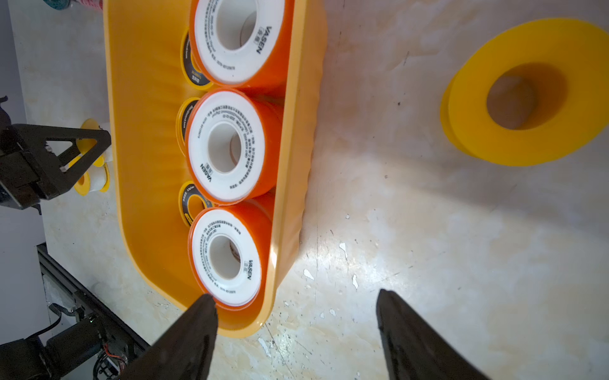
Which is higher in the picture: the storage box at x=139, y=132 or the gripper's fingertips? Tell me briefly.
In the picture, the storage box at x=139, y=132 appears higher than the gripper's fingertips.
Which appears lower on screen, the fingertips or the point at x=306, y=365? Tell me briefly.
In the camera image, the point at x=306, y=365 appears lower than the fingertips.
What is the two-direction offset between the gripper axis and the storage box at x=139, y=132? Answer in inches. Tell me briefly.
Shift 5.6 in left and 1.6 in up.
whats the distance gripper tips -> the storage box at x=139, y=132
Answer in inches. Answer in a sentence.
The distance separating the storage box at x=139, y=132 from the fingertips is 7.7 in.
